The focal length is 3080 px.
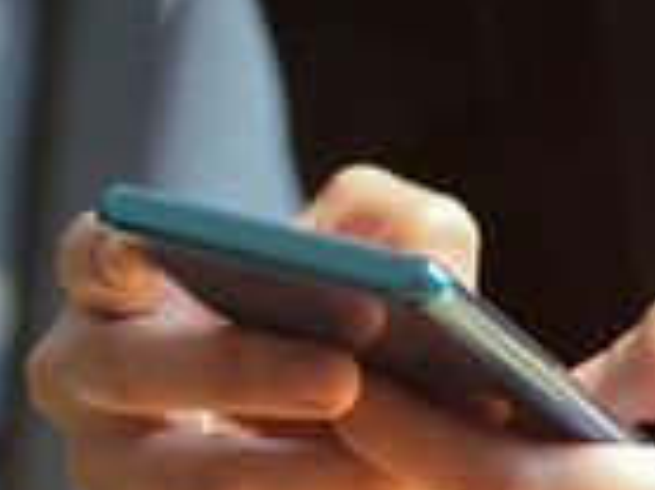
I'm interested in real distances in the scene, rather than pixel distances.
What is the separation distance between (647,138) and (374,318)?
0.52 m

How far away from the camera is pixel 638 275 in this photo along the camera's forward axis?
4.19ft

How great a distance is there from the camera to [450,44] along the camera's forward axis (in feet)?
4.21

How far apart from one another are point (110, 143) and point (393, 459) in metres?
0.64

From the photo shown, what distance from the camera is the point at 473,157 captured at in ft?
4.21

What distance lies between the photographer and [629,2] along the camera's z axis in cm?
126

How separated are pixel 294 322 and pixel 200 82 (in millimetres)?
542

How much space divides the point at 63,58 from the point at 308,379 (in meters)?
0.66

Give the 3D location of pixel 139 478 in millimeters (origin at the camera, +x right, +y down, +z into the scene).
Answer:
(-60, 75, 984)

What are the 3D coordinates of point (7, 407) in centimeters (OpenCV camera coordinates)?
(-16, 8, 150)

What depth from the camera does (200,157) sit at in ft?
4.42

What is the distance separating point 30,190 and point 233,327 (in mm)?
628

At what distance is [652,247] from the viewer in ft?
4.15

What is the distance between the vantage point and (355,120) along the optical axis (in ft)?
4.22

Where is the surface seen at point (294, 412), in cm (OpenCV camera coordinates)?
(-1, 5, 84)

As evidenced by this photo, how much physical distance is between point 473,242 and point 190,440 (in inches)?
4.3

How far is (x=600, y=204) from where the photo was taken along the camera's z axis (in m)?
1.28

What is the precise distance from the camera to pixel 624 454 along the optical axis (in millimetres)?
812
